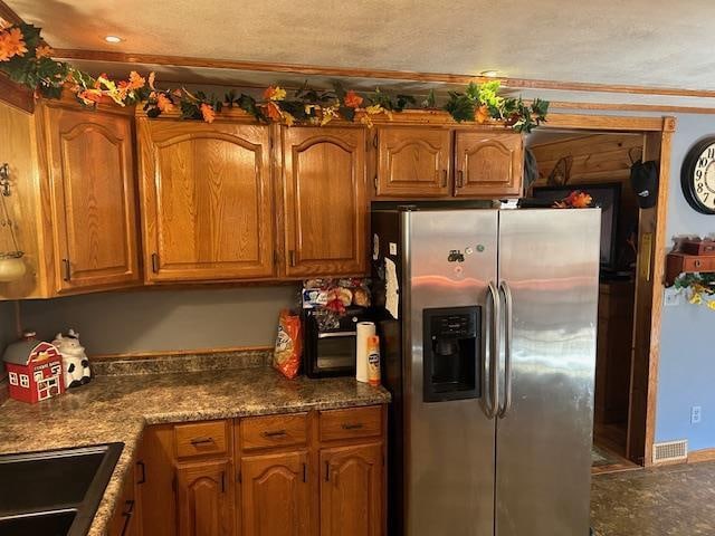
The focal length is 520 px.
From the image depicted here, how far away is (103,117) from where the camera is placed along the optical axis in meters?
2.14

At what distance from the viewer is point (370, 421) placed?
7.75 feet

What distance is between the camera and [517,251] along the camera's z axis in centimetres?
229

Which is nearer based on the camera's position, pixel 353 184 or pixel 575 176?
pixel 353 184

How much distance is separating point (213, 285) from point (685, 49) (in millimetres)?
2332

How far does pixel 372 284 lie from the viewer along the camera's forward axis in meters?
2.67

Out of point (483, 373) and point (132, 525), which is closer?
point (132, 525)

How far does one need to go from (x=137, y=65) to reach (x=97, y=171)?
469mm

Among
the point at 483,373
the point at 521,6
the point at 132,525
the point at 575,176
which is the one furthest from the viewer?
the point at 575,176

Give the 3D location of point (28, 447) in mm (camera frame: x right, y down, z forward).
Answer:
(-1166, 636, 1844)

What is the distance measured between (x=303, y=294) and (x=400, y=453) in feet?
2.89

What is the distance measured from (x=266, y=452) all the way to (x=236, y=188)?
1185mm

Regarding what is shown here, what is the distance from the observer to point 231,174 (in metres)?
2.37

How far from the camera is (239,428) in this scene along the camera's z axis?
2.22m

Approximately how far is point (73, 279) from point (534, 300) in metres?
1.95

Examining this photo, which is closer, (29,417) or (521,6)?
(521,6)

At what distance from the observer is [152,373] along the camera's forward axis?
264cm

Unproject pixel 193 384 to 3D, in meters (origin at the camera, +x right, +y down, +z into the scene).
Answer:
(-0.78, 0.56, 2.49)

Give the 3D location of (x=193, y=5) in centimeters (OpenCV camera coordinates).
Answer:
(-50, -80, 158)

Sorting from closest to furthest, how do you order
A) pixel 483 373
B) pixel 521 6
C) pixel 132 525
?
pixel 521 6 < pixel 132 525 < pixel 483 373

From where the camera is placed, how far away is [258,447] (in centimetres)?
225

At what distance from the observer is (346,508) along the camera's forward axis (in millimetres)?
2359

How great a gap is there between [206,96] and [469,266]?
4.75 ft
